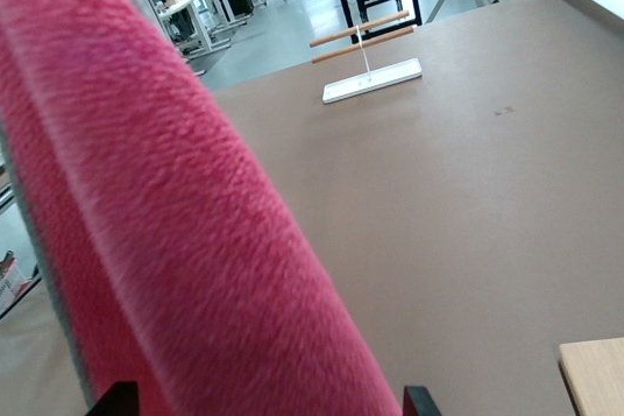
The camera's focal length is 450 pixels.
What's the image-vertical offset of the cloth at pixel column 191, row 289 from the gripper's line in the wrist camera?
Up: 4.7cm.
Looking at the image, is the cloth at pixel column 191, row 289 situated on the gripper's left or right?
Left.
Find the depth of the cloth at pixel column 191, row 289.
About 12.9cm.
